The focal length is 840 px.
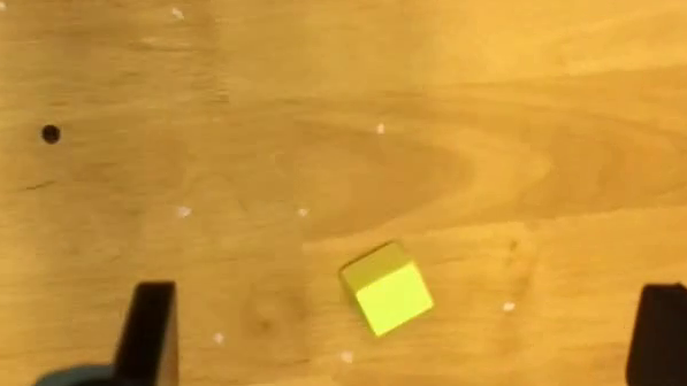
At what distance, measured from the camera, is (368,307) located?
447mm

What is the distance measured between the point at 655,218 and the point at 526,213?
3.00 inches

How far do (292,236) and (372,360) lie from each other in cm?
8.5

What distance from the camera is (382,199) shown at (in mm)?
458

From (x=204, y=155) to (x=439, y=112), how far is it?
126 mm

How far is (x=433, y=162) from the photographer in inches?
18.17

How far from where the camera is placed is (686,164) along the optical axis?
49.3 centimetres

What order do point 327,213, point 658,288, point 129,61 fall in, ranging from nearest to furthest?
point 658,288 → point 129,61 → point 327,213

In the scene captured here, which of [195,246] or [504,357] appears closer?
[195,246]

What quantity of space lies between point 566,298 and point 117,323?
0.252 m

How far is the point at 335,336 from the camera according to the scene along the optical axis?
0.464 m

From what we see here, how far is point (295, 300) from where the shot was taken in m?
0.456

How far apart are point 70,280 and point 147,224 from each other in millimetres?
50

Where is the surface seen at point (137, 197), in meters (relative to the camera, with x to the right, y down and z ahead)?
(-0.107, 0.002, 0.430)

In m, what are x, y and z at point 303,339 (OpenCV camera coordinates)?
(-0.022, 0.081, 0.461)

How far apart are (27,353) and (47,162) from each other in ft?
0.337

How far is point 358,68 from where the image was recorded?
44.5 cm

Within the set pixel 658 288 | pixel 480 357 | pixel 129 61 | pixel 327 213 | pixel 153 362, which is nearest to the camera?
pixel 153 362

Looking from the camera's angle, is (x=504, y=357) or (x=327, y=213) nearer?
(x=327, y=213)

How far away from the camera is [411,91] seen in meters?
0.453

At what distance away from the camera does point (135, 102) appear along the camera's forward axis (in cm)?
42.3

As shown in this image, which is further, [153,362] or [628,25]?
[628,25]

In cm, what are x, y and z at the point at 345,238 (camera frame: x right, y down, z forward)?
(0.1, 2.5, 45.7)
